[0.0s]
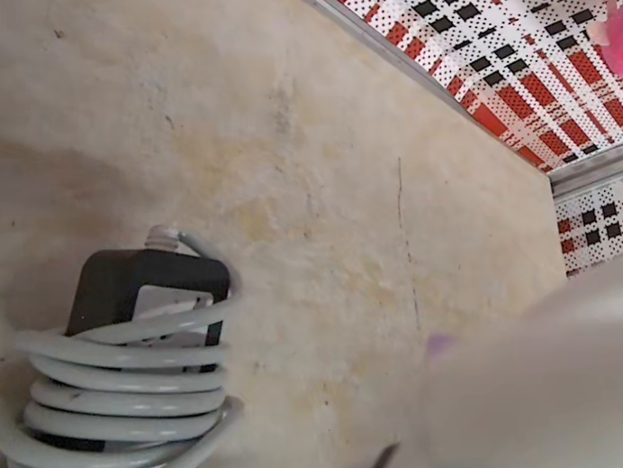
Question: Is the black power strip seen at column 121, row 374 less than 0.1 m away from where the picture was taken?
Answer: No.

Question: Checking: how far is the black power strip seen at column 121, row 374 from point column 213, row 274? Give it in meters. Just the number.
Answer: 0.053

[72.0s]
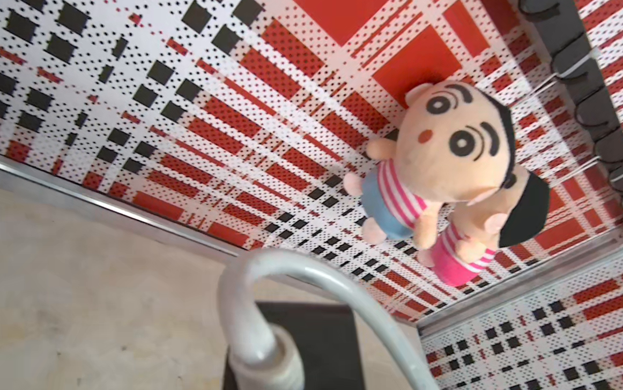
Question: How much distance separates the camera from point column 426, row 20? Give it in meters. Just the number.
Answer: 0.358

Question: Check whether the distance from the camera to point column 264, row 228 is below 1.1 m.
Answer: Yes.

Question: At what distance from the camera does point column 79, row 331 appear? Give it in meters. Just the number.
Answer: 0.333

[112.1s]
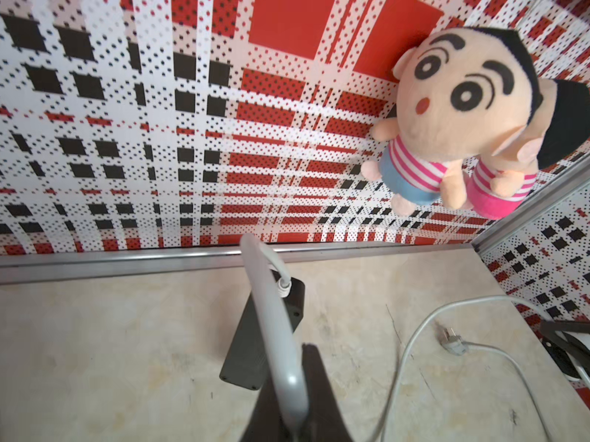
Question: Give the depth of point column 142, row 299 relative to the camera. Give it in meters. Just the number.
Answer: 0.352

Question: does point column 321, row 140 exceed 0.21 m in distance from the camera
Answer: Yes.

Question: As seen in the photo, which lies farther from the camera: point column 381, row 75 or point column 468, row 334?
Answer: point column 468, row 334

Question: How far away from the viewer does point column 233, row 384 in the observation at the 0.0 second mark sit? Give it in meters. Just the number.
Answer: 0.395

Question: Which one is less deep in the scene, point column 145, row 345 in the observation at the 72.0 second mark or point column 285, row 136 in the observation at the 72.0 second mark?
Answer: point column 145, row 345 in the observation at the 72.0 second mark

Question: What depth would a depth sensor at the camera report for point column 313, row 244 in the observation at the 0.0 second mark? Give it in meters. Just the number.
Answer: 0.467

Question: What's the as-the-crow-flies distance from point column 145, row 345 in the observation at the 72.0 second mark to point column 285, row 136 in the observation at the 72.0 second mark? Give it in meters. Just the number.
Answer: 0.272

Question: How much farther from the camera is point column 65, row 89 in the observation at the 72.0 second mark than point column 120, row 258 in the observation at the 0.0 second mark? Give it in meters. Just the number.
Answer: 0.062

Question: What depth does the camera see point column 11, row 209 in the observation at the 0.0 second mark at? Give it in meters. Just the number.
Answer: 0.339

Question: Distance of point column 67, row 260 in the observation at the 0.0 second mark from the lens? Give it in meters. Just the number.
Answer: 0.351

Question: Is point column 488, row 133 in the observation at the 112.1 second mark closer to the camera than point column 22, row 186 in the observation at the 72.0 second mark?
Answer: Yes.

